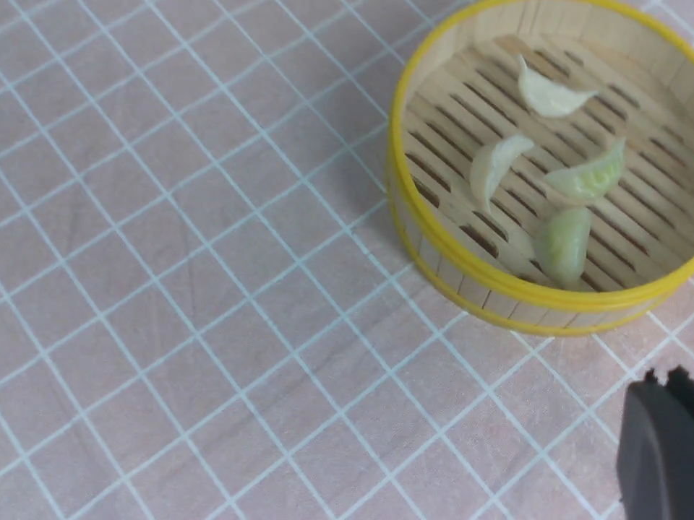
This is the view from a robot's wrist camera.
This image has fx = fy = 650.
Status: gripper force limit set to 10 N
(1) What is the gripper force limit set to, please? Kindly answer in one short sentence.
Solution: The gripper force limit is set to 10 N.
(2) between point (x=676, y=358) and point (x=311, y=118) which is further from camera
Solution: point (x=311, y=118)
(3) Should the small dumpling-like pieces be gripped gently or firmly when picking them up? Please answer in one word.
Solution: Gently
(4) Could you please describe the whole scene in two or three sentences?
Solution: A round basket with a slatted base and a yellow rim sits on a surface marked with a grid of pale lines. Inside it are four small, pale, crescent-like pieces that resemble dumplings, some with a green tint. Part of a dark gripper shows at the lower right edge.
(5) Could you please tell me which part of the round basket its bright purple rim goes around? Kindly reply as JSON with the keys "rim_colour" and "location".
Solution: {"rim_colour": "yellow, not purple", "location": "around the top edge of the basket"}
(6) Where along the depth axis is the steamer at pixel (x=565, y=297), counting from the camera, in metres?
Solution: 0.364 m
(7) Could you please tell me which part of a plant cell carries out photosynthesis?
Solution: The chloroplast
